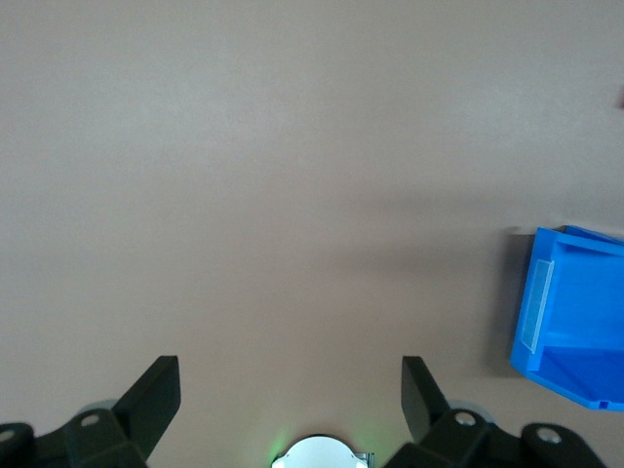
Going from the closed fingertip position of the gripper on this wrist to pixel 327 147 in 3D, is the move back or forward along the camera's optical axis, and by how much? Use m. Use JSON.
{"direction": "forward", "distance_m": 0.419}

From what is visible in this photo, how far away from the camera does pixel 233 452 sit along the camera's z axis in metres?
0.703

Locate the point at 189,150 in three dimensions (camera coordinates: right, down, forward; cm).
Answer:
(-19.5, -13.6, 58.5)

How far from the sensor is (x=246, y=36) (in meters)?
0.549

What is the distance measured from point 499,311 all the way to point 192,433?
0.592 meters

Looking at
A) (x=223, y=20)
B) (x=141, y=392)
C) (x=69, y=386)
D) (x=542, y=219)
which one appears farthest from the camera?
(x=69, y=386)

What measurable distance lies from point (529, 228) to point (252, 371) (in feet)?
1.727

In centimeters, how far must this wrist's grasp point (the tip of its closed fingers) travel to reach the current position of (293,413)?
57.9

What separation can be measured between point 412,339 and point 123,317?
50.0cm

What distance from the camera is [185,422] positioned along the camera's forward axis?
2.260ft

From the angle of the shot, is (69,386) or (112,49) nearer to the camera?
(112,49)

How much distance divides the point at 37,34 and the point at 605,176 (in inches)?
34.99

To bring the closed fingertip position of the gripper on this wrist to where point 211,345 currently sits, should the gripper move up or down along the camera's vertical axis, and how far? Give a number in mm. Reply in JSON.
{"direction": "down", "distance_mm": 125}

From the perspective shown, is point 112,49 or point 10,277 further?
point 10,277

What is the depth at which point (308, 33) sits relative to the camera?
0.548 metres

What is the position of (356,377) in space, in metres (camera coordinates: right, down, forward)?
(0.073, 0.247, 0.666)

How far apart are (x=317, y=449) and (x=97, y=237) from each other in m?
0.536

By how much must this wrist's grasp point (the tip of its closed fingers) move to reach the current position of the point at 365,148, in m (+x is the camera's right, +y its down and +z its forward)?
(0.088, -0.200, 0.419)

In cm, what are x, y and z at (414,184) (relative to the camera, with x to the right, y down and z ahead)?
(15.7, -8.4, 59.5)

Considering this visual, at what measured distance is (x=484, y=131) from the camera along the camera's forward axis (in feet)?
1.890

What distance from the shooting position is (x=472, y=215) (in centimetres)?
60.4

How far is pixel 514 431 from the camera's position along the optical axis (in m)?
0.688

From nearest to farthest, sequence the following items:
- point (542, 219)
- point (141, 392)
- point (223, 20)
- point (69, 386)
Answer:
1. point (141, 392)
2. point (223, 20)
3. point (542, 219)
4. point (69, 386)

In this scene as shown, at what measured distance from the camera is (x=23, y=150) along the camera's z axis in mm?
587

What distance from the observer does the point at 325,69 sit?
0.559 metres

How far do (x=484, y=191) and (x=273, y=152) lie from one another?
337mm

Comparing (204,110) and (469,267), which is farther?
(469,267)
